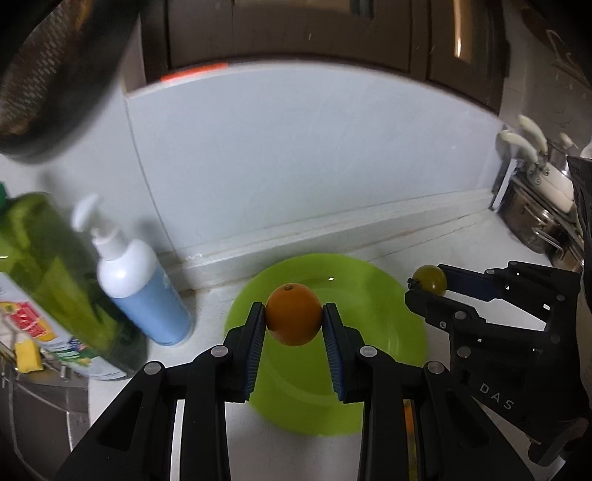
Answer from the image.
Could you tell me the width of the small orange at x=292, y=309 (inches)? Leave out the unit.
1.1
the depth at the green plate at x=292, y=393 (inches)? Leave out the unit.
7.4
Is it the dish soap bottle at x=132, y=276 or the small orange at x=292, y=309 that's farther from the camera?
dish soap bottle
